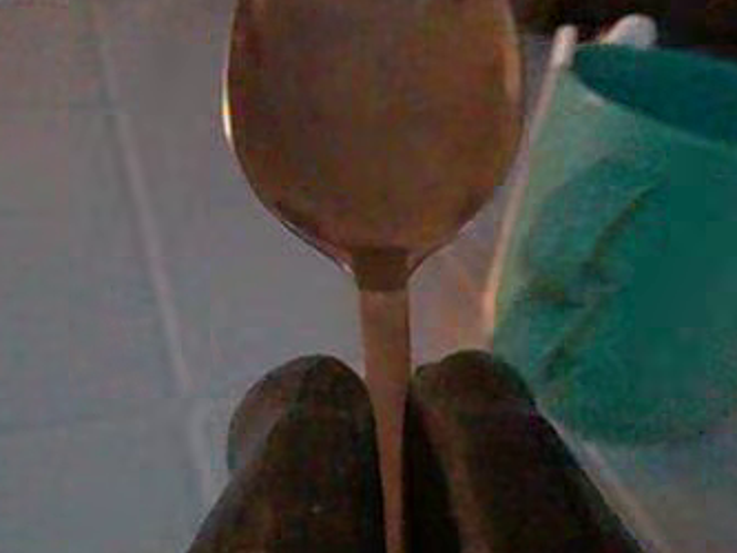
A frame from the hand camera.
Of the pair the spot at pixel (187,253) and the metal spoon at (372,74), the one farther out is the spot at pixel (187,253).
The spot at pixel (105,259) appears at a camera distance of 254 mm.
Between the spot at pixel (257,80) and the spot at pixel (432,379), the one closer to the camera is the spot at pixel (432,379).
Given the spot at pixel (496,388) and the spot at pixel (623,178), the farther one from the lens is the spot at pixel (623,178).
